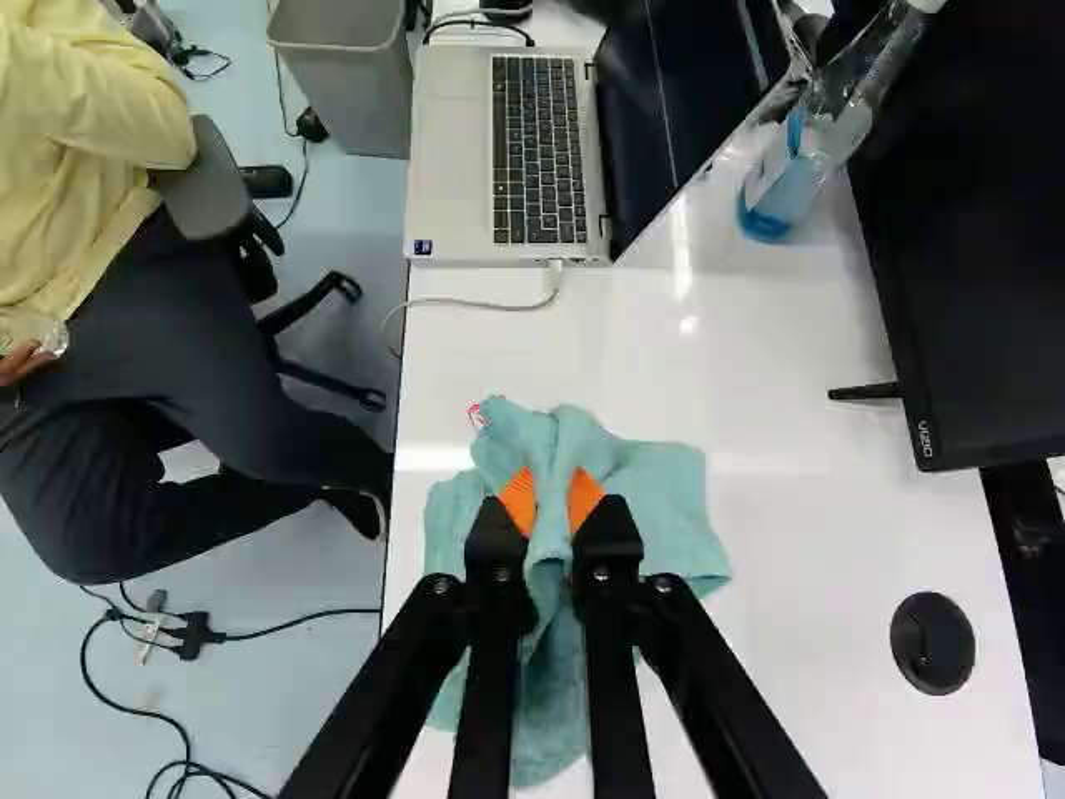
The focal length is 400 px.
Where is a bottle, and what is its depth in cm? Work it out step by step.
Position in the image: (826, 125)
Edge pixels: (804, 90), (868, 132)
Apparent span = sqrt((868 - 804)^2 + (132 - 90)^2) = 77 px
True span ≈ 6.9 cm
Depth = focal length * true span / apparent span = 400 * 6.9 / 77 = 35.8 cm
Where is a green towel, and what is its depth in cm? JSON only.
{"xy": [659, 478], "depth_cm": 18.5}
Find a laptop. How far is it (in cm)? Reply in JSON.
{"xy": [549, 153], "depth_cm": 46.2}
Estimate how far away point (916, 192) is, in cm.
36.4
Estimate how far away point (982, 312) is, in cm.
30.9
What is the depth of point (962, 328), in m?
0.325
